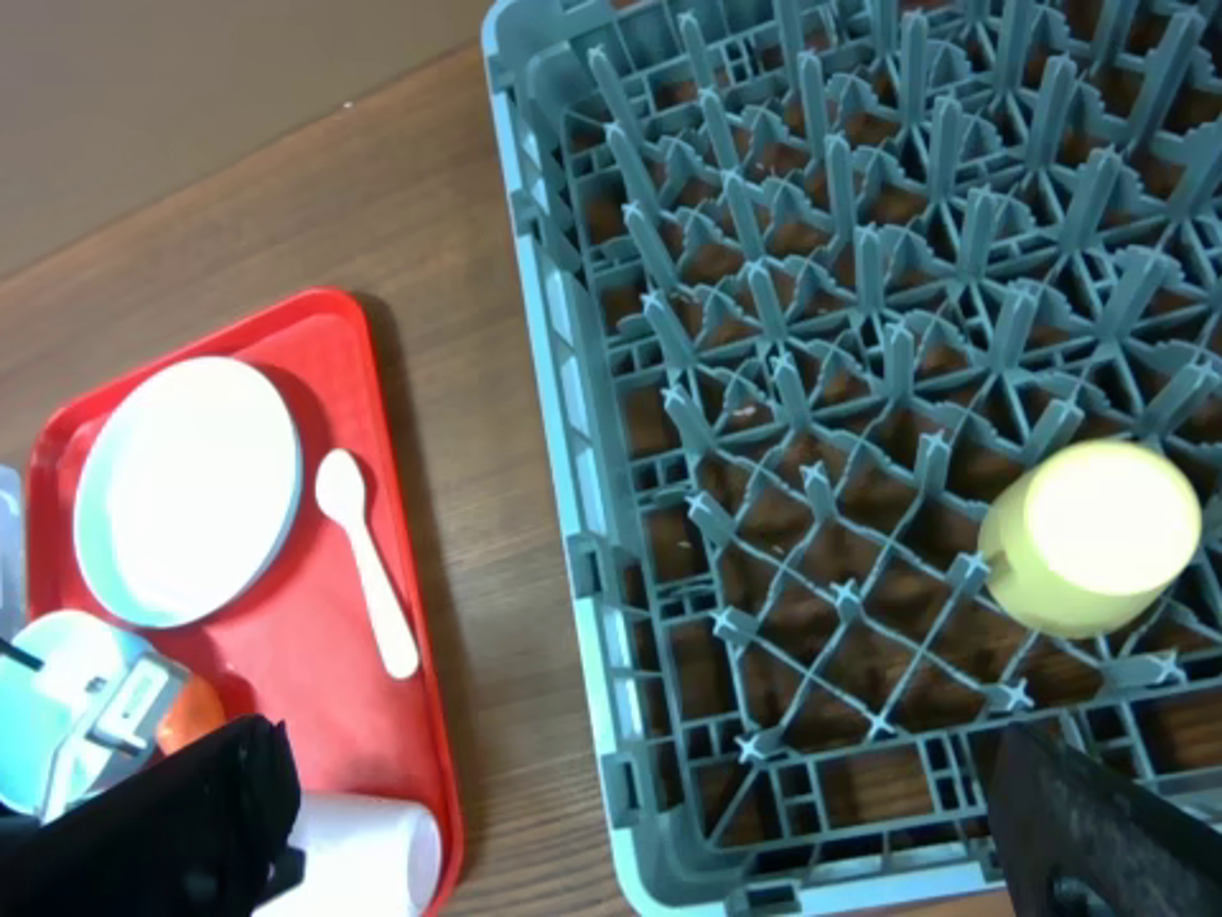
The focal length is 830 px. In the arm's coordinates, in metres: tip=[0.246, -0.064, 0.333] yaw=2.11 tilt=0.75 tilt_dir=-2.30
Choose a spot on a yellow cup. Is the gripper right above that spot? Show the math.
Yellow cup: pixel (1093, 533)
Spot straight below the gripper: (817, 714)
Error right in the picture ≈ 0.107 m
Error up in the picture ≈ 0.064 m
Picture right, in the arm's axes = (cos(yaw), sin(yaw)) = (cos(2.11), sin(2.11)) = (-0.513, 0.858)
Picture up, in the arm's axes = (-sin(yaw), cos(yaw)) = (-0.858, -0.513)
Move = error right × picture right + error up × picture up = 0.107 × (-0.513, 0.858) + 0.064 × (-0.858, -0.513) = (-0.110, 0.059) m
New position = tip + move = (0.246, -0.064) + (-0.110, 0.059) = (0.136, -0.005) m
Length of the move = √((-0.110)² + 0.059²) = 0.125 m
Lined up (within 0.02 m)? 0.125 ≥ 0.02, so no
